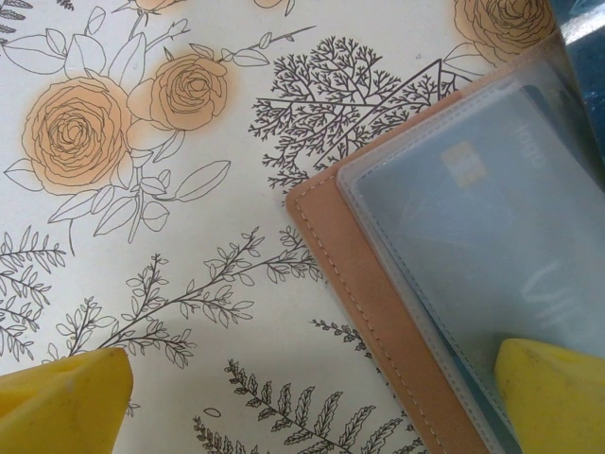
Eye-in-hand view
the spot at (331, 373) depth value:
10.6cm
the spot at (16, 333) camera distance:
11.9cm
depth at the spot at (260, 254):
11.2cm
